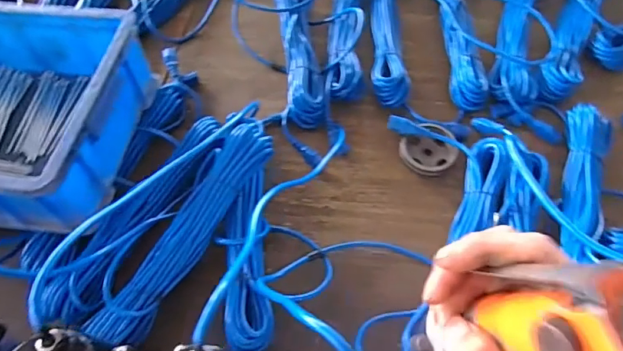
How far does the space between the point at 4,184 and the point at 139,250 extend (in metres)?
0.20

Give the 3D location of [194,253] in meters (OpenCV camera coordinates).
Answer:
(-0.160, 0.105, 0.655)

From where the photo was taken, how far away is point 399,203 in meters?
0.72

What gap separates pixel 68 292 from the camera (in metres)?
0.63

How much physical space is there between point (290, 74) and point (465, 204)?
1.193 ft

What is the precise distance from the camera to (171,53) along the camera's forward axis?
0.87 metres

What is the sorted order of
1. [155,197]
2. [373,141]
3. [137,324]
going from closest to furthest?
[137,324] → [155,197] → [373,141]

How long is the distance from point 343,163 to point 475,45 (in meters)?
0.34

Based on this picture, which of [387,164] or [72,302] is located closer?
[72,302]

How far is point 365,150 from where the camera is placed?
0.77 metres

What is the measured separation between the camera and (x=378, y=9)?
0.90 meters

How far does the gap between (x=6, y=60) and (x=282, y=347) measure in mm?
668

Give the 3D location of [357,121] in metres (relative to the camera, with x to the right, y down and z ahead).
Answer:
(0.082, -0.096, 0.803)

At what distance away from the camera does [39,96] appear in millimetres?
792

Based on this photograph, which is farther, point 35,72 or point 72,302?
point 35,72

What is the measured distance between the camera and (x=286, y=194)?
29.61 inches

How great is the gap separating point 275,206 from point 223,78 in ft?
0.92

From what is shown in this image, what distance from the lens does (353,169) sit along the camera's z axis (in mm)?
751

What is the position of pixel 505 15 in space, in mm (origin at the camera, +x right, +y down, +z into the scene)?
(391, -323, 885)

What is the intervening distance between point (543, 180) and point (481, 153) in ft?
0.32

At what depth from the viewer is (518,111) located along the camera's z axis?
0.76 metres

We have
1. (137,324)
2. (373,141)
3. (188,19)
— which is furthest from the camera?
(188,19)

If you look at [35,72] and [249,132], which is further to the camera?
[35,72]
